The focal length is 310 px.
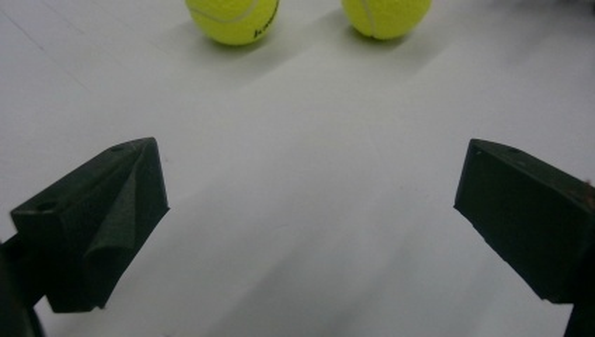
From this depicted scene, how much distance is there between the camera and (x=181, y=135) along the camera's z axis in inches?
6.99

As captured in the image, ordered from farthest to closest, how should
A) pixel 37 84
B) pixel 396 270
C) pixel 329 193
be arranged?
pixel 37 84 > pixel 329 193 > pixel 396 270

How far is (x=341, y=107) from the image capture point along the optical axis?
0.195 m

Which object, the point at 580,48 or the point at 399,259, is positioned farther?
the point at 580,48

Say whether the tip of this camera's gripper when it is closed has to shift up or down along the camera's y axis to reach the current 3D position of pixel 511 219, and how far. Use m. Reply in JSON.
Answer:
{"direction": "down", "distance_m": 0.017}

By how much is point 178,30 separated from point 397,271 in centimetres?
24.1

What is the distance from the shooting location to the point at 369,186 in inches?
6.23

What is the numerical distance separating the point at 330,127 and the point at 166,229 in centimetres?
10.6

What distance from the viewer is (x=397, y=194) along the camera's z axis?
0.510 feet

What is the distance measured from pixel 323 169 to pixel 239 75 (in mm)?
98

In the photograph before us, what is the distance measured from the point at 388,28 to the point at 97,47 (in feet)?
0.719

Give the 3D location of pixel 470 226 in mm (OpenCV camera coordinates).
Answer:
(83, 28, 145)

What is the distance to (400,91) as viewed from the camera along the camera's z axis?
20.6 centimetres

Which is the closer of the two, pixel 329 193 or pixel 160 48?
pixel 329 193

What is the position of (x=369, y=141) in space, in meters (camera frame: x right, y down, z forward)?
(0.042, -0.016, 0.178)

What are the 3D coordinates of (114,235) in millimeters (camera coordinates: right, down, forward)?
(-41, 15, 68)

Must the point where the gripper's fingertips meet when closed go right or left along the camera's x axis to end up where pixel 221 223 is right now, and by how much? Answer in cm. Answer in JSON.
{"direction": "left", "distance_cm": 4.1}

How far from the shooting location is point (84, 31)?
24.3 cm

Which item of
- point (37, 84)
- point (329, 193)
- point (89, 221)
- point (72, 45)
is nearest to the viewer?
point (89, 221)

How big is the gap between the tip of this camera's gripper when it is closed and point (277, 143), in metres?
0.070

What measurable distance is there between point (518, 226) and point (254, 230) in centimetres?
10.2

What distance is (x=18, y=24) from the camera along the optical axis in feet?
0.811

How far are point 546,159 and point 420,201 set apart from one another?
8.4 centimetres

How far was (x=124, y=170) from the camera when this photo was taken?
0.071 m

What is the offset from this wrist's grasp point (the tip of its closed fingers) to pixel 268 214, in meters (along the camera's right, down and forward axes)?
(-0.019, 0.027, 0.040)

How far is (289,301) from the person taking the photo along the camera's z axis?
123 mm
